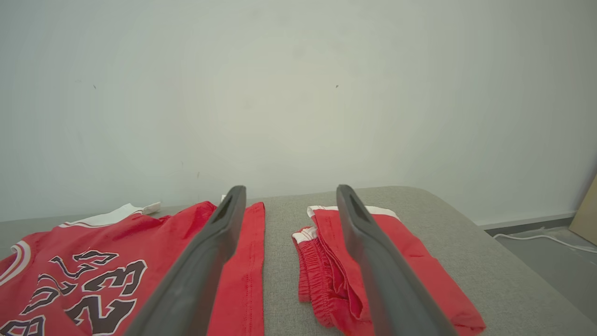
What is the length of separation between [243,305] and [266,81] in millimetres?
447

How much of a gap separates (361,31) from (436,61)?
203mm

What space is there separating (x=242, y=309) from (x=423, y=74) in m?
0.608

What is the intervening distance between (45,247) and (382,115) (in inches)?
27.25

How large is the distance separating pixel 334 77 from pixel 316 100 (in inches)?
2.55

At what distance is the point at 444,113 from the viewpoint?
1.931 feet

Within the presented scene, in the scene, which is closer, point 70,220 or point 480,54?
point 70,220

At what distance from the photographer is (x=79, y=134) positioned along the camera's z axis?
0.533 m

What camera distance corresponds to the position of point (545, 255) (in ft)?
2.370

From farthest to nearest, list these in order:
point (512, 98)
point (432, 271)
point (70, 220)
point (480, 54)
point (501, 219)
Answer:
1. point (501, 219)
2. point (512, 98)
3. point (480, 54)
4. point (70, 220)
5. point (432, 271)

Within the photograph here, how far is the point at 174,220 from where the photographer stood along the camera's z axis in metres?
0.344

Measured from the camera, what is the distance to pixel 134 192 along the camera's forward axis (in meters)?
0.603

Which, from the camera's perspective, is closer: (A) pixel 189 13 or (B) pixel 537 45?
(A) pixel 189 13

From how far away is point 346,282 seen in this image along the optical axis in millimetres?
202

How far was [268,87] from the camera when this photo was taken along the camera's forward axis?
1.737 ft

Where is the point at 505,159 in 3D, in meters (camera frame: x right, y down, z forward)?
(0.628, -0.023, 0.661)

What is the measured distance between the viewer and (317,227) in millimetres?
262

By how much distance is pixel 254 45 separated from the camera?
1.623 feet

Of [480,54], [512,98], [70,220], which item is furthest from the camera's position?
[512,98]

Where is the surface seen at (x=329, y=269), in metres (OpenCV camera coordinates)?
(0.034, 0.102, 0.227)

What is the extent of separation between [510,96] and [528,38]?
0.144 meters

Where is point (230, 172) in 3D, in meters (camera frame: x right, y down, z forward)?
(-0.175, 0.016, 0.603)

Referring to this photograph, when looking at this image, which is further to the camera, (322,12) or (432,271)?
(322,12)
